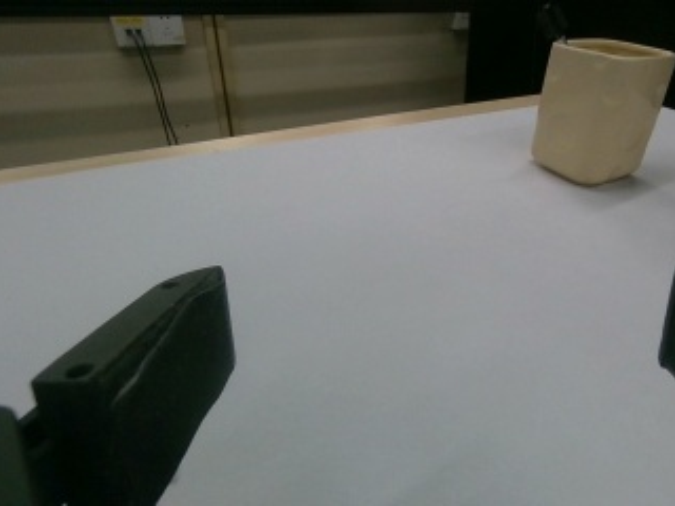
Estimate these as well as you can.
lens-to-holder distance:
361 mm
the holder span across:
97 mm
